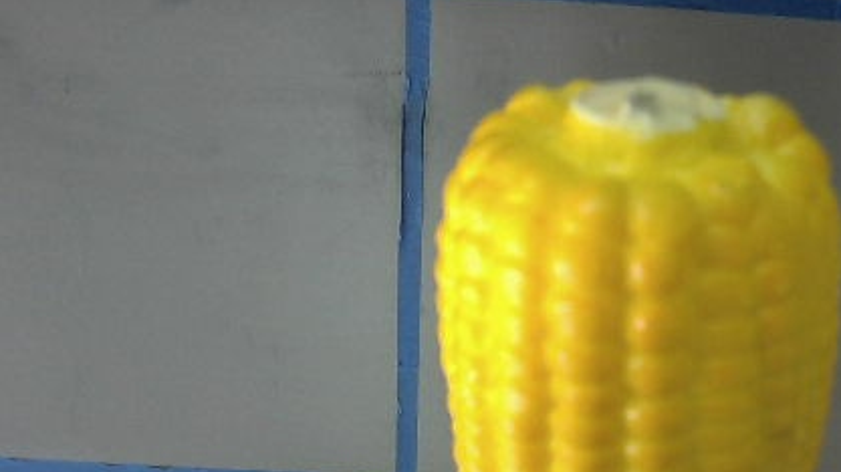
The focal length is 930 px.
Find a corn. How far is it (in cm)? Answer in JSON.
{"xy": [638, 269], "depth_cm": 10.6}
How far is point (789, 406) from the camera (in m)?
0.118
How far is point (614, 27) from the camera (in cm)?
39.1
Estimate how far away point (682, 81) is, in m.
0.398
